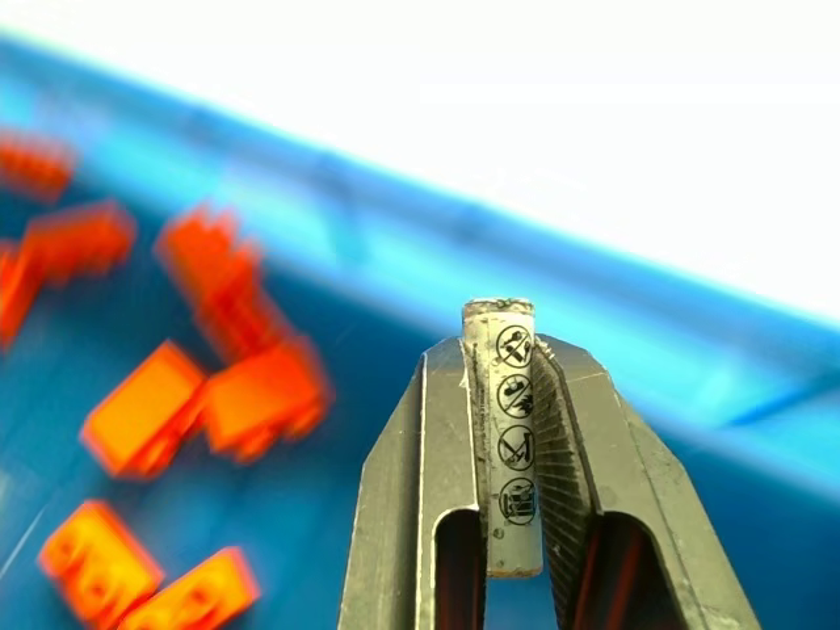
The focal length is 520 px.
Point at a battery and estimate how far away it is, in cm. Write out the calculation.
Pixel: (505, 440)
Edges: (497, 298), (507, 576)
Apparent size = √((507 − 497)² + (576 − 298)²) = 278 px
Actual size ≈ 4.7 cm
Distance from the camera = focal length × actual size ÷ apparent size = 520 × 4.7 ÷ 278 = 8.8 cm
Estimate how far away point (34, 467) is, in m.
0.162
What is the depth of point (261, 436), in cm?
15.9
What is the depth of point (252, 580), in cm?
14.6
